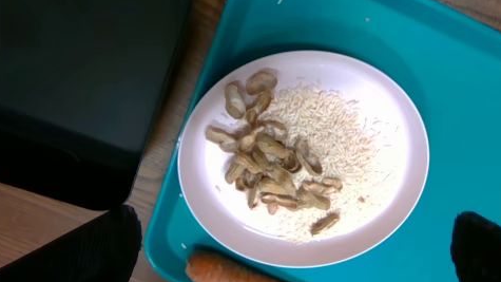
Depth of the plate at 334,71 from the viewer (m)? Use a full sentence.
The z-distance from the camera to the plate at 334,71 is 0.244 metres.
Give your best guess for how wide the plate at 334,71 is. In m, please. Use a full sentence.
The plate at 334,71 measures 0.185 metres across.
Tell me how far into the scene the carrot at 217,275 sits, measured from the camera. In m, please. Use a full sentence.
From where the picture was taken, the carrot at 217,275 is about 0.293 metres away.
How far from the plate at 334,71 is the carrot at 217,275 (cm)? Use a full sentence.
The actual distance between the carrot at 217,275 and the plate at 334,71 is close to 20.1 centimetres.
